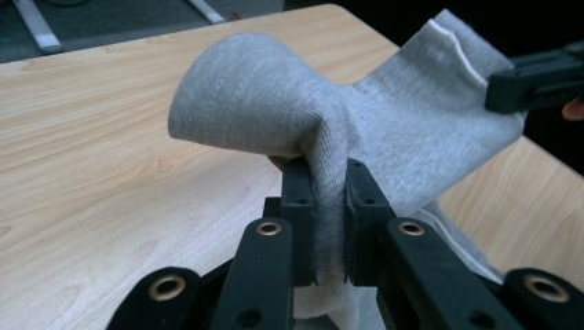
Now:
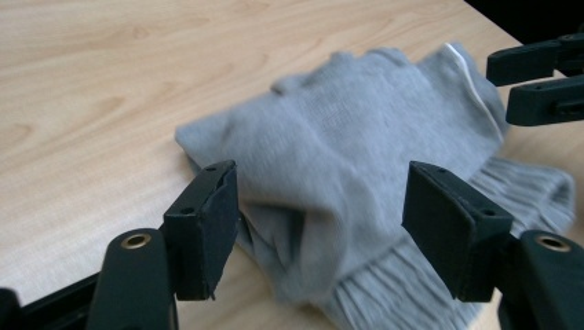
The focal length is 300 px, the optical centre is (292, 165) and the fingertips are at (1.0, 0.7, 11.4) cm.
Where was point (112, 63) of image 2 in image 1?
[143, 204]
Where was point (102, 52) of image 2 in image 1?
[133, 193]
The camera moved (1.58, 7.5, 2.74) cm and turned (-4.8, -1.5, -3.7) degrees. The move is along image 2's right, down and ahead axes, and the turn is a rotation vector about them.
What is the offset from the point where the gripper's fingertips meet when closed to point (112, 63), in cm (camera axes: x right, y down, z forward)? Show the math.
Match in image 1: (143, 204)
Lens distortion: small
Corrected for the turn = (143, 204) rotated by (4.8, 1.5, 3.7) degrees = (152, 169)
Parallax in y = 169 - 63 = 106 px
Pixels from centre = 169 - 165 = 4 px
Depth = (focal length × move down - pixels from centre × move ahead) / parallax = (300 × 7.5 - 4 × 2.74) / 106 = (2250 - 10.96) / 106 = 2239.04 / 106 = 21.1 cm
Right of the camera = (x - centre x) × depth / focal length = (112 - 292) × 21.1 / 300 = -12.7 cm
Down from the camera = (y - centre y) × depth / focal length = (63 - 165) × 21.1 / 300 = -7.2 cm
Offset = (right, down, depth) - fingertips = (-12.7, -7.2, 21.1) - (1.0, 0.7, 11.4) = (-13.7, -7.9, 9.7) cm
Between the fingers? no
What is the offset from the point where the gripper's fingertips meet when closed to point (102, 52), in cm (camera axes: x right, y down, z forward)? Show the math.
Match in image 1: (133, 193)
Lens distortion: small
Corrected for the turn = (133, 193) rotated by (4.8, 1.5, 3.7) degrees = (143, 158)
Parallax in y = 158 - 52 = 106 px
Pixels from centre = 158 - 165 = -7 px
Depth = (focal length × move down - pixels from centre × move ahead) / parallax = (300 × 7.5 - (-7) × 2.74) / 106 = (2250 - (-19.18)) / 106 = 2269.18 / 106 = 21.4 cm
Right of the camera ≈ -13.7 cm
Down from the camera ≈ -8.1 cm
Offset = (right, down, depth) - fingertips = (-13.7, -8.1, 21.4) - (1.0, 0.7, 11.4) = (-14.7, -8.8, 10.0) cm
Between the fingers? no
